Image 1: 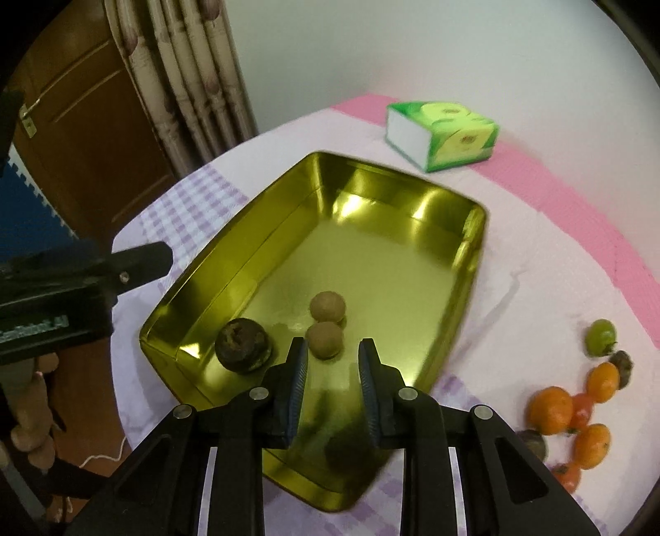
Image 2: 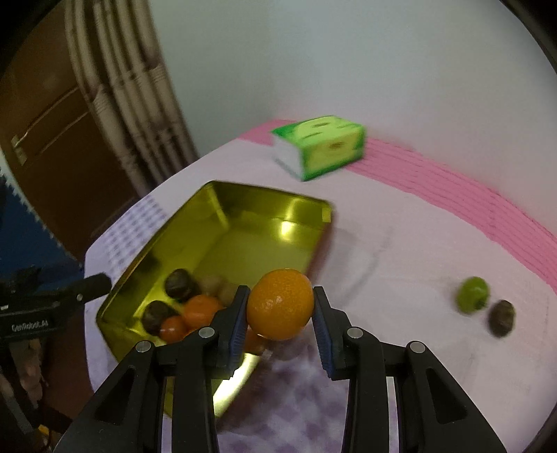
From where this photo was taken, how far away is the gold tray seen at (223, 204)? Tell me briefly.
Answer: Looks like 29.9 centimeters.
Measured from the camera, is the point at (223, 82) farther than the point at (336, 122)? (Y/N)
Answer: Y.
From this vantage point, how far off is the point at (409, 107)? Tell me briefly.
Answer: I'd estimate 29.3 centimeters.
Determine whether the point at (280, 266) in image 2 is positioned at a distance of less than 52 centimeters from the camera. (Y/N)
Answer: Y.
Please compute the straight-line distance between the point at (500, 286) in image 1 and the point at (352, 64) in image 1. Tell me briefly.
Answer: It comes to 57.1 centimeters.
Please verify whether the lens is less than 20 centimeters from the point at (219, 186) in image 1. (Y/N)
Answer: N.
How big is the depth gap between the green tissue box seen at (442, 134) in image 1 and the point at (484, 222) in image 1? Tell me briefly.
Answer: 6.8 centimeters farther.
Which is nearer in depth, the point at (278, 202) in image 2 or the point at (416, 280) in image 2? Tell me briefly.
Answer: I'd say the point at (416, 280) in image 2.
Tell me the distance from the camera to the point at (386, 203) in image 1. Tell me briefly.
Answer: It's roughly 24.0 centimeters from the lens.
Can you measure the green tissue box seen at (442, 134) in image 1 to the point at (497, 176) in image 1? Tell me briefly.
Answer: Approximately 11.4 centimeters.
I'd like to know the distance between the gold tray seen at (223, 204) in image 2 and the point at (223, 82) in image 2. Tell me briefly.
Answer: About 56.2 centimeters apart.
